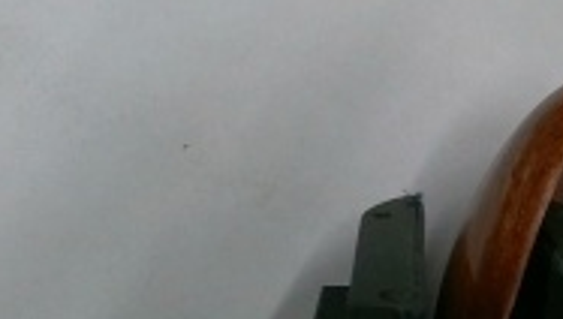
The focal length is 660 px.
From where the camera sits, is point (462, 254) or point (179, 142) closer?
point (462, 254)

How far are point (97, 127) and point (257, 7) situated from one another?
0.040 meters

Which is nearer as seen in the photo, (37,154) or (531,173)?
(531,173)

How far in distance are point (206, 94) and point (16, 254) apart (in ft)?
0.142

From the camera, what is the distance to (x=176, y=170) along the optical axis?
12.6 centimetres

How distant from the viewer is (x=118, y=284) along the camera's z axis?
0.385 feet

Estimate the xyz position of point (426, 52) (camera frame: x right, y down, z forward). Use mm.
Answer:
(30, -22, 132)

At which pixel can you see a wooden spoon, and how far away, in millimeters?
(510, 224), 76 millimeters

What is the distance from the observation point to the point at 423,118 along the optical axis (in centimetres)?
12.6

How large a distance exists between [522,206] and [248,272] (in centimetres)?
5.4

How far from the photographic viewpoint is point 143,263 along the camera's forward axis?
0.388ft

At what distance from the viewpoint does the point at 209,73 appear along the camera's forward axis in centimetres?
13.4

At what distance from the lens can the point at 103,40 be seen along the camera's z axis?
14.0 cm

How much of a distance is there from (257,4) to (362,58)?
25mm

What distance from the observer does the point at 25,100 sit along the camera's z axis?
135mm

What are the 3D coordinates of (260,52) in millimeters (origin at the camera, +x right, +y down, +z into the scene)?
(-3, -21, 136)

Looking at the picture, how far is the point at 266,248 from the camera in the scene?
0.117 metres

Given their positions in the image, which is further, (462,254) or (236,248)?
(236,248)
